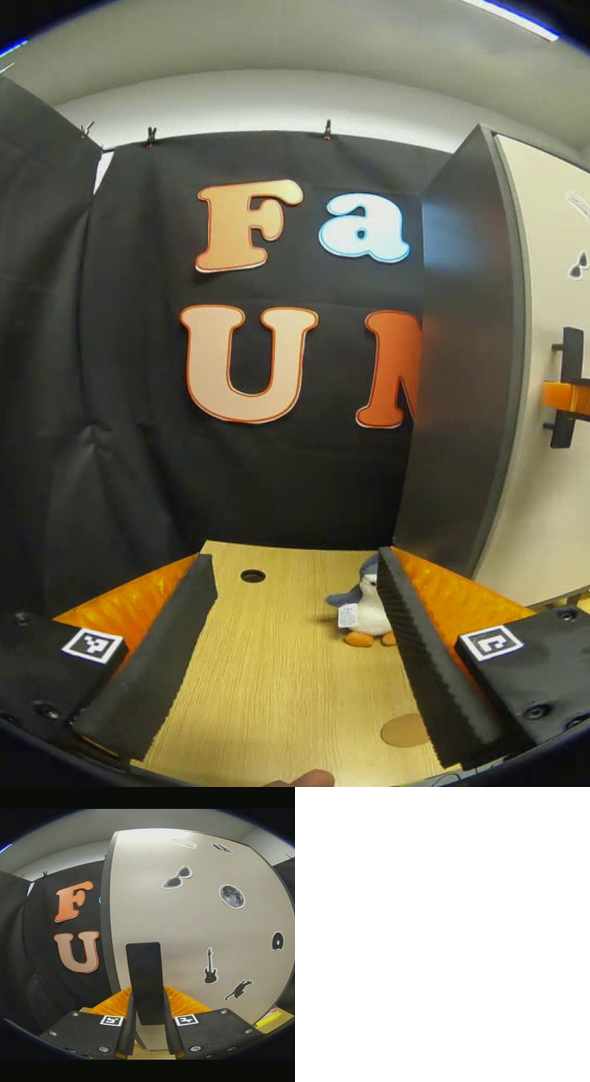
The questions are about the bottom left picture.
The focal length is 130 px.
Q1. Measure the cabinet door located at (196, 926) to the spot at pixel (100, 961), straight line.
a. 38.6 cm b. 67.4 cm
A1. b

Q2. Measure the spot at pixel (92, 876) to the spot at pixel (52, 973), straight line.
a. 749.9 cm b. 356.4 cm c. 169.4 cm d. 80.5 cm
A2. d

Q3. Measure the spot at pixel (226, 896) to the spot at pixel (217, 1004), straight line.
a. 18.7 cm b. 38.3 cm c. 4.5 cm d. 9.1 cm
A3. a

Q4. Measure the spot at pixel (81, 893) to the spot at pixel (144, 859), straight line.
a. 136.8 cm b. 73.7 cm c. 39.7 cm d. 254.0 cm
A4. b

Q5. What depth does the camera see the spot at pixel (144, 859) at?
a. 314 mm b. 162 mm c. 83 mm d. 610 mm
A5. b

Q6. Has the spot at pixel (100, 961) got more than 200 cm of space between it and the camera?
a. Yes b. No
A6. b

